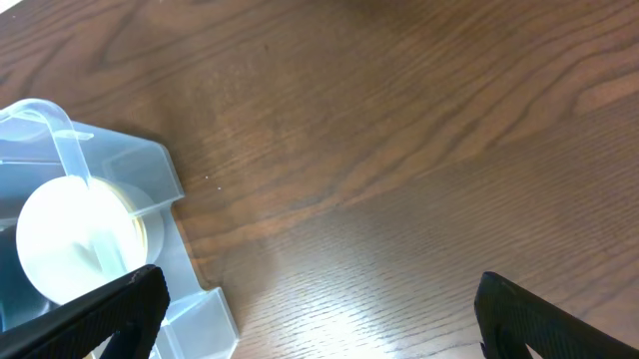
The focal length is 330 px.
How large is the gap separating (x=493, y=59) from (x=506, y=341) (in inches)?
10.92

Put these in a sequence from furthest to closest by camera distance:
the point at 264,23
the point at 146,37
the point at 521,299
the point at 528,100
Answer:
the point at 146,37 → the point at 264,23 → the point at 528,100 → the point at 521,299

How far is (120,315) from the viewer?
0.246 ft

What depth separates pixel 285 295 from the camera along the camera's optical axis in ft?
1.081

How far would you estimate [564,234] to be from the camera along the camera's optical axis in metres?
0.286

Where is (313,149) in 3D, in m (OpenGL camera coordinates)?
(-0.003, 0.028, -0.318)

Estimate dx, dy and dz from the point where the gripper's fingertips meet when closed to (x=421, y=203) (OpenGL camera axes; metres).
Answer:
(0.099, 0.011, -0.209)

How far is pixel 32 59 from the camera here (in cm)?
36.4

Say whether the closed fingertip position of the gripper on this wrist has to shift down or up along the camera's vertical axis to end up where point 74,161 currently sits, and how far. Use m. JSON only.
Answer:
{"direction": "up", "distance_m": 0.046}

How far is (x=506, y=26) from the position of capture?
0.286 m

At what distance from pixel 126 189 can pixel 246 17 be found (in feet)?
0.663

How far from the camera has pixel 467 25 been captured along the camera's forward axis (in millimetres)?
290

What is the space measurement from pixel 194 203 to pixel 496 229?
298mm

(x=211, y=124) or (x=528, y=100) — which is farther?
(x=211, y=124)

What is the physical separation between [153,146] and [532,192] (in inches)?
14.56

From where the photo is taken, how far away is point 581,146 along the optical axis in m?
0.280

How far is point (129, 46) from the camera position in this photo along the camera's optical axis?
1.130 feet

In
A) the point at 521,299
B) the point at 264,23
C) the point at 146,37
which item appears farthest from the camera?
the point at 146,37

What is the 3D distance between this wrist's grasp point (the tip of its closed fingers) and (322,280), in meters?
0.237

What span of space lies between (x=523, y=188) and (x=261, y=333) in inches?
11.46

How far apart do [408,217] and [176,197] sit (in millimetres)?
235

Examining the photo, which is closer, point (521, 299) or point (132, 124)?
point (521, 299)

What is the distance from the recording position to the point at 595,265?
0.928 ft

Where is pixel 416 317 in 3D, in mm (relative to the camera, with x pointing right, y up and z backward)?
(96, -134, -310)

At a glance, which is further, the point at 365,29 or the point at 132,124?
the point at 132,124

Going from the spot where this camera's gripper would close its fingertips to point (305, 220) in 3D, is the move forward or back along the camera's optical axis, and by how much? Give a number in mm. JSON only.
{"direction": "forward", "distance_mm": 228}

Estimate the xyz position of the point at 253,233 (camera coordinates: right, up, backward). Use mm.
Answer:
(-65, -57, -332)
